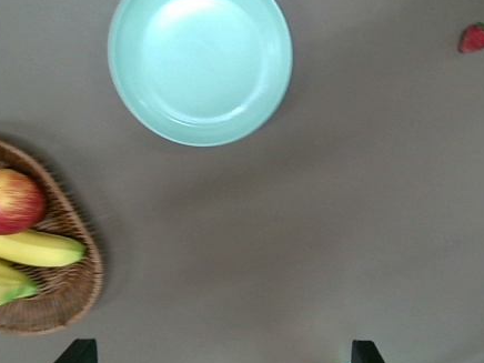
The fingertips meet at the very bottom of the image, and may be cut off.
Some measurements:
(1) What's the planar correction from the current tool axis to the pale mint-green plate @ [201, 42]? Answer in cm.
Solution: 4.9 centimetres to the left, then 19.6 centimetres up.
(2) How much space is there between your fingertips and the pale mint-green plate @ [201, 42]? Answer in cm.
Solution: Approximately 39.3 centimetres.
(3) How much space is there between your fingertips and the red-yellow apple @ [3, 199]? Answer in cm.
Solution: Approximately 39.9 centimetres.
